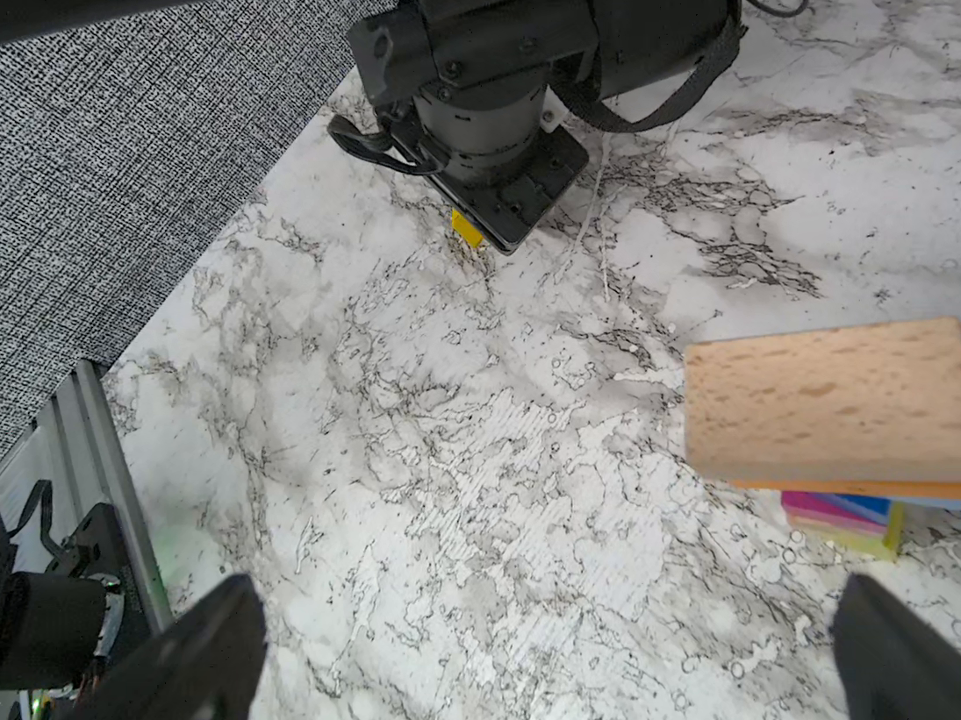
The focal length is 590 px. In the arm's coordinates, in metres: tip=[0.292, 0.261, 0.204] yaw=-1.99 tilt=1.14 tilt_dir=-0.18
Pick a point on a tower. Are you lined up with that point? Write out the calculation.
Tower: pixel (836, 397)
Spot straight below the gripper: (761, 671)
Offset right in the picture ≈ 0.051 m
Offset up in the picture ≈ 0.039 m
Picture right, in the arm's axes = (cos(yaw), sin(yaw)) = (cos(-1.99), sin(-1.99)) = (-0.407, -0.913)
Picture up, in the arm's axes = (-sin(yaw), cos(yaw)) = (0.913, -0.407)
Move = offset right × picture right + offset up × picture up = 0.051 × (-0.407, -0.913) + 0.039 × (0.913, -0.407) = (0.015, -0.062) m
Target = tip + move = (0.292, 0.261) + (0.015, -0.062) = (0.307, 0.199) m
Length of the move = √(0.015² + (-0.062)²) = 0.064 m
Lined up (within 0.02 m)? 0.064 ≥ 0.02, so no
